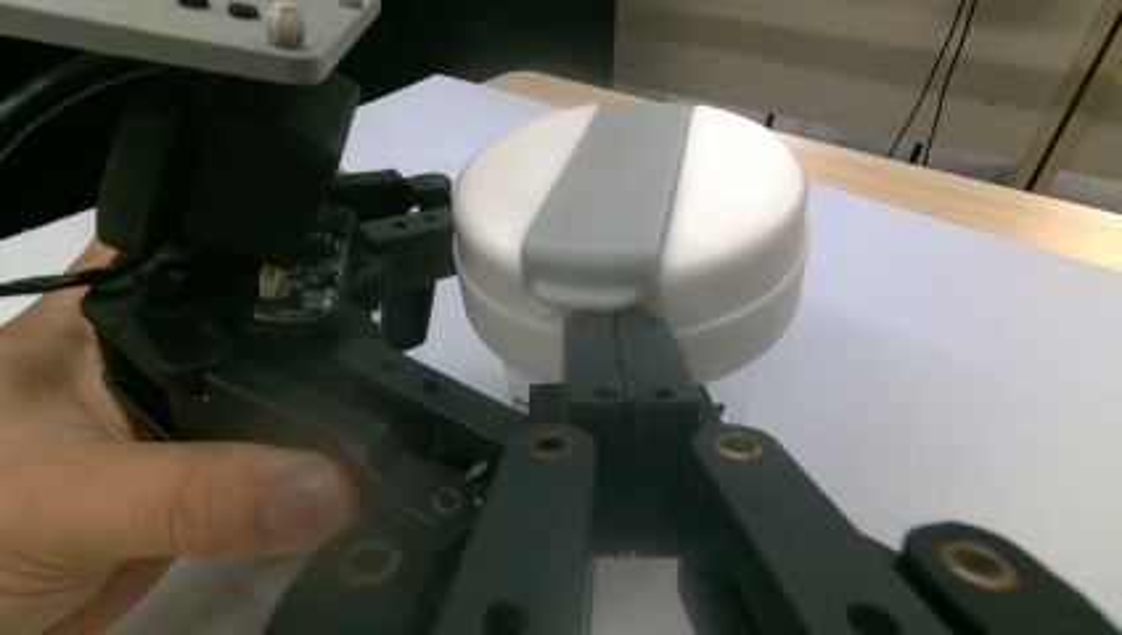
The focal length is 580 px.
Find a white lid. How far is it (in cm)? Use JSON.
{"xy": [718, 284], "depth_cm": 9.1}
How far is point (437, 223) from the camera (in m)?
0.16
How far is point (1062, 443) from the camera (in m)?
0.20
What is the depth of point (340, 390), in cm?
11.0
